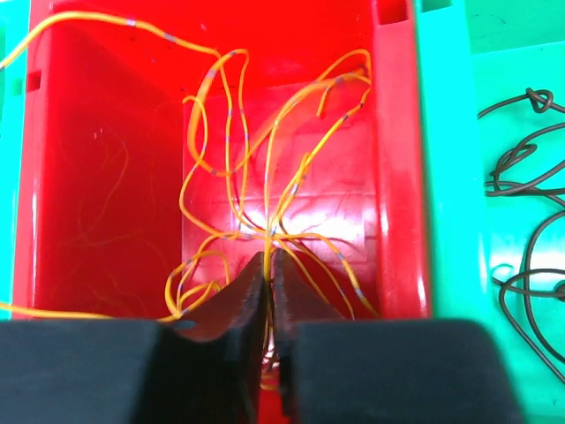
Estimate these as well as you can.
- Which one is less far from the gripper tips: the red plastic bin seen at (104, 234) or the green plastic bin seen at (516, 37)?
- I'd say the red plastic bin.
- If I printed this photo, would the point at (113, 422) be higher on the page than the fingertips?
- No.
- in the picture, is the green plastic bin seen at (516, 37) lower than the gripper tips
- No.
